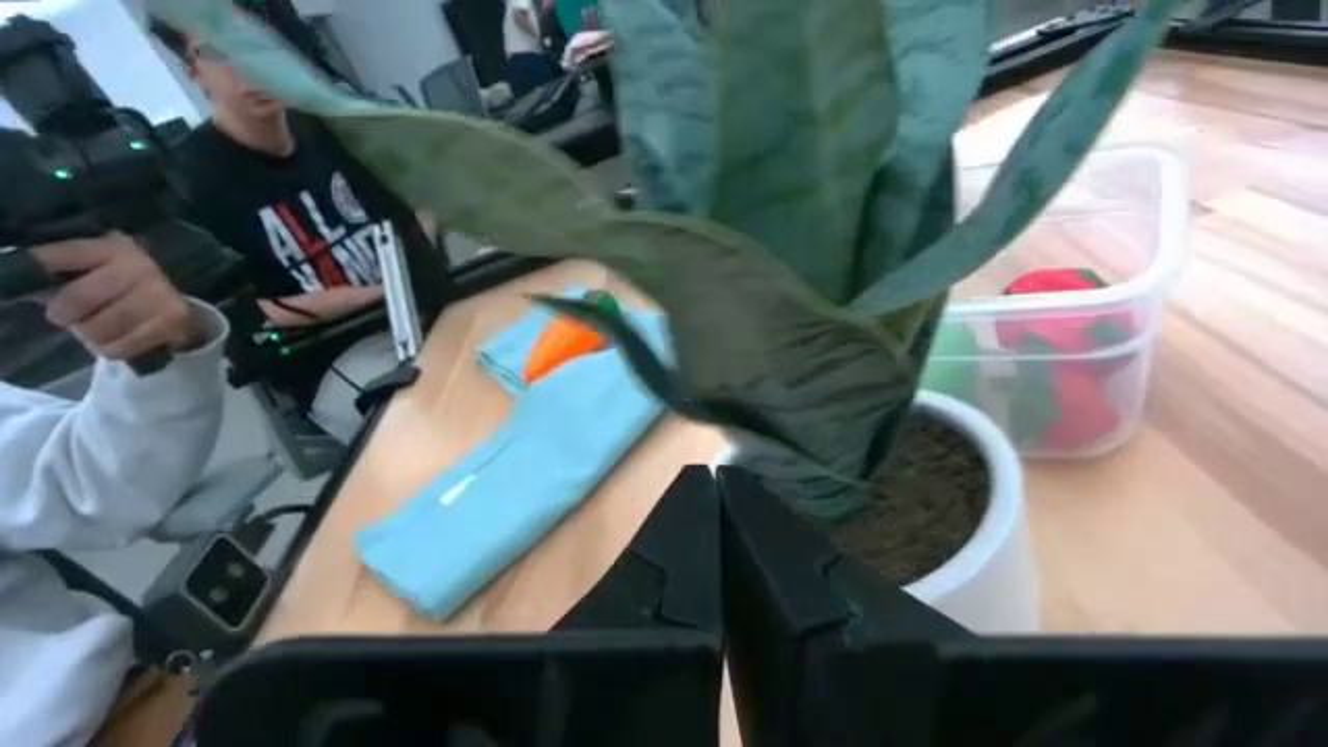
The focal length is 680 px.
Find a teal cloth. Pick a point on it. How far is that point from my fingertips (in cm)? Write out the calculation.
Where the fingertips would meet: pixel (724, 492), depth: about 10.9 cm
Teal cloth: pixel (436, 550), depth: about 35.7 cm
Forward = object depth - fingertip depth = 35.7 - 10.9 = 24.8 cm
Right of the fingertips: about -12.8 cm
Down from the fingertips: about 7.3 cm
Distance = sqrt(forward^2 + right^2 + down^2) = sqrt(24.8^2 + (-12.8)^2 + 7.3^2) = 28.8 cm
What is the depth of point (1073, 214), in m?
0.298
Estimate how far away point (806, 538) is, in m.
0.079
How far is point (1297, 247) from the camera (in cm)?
31.7
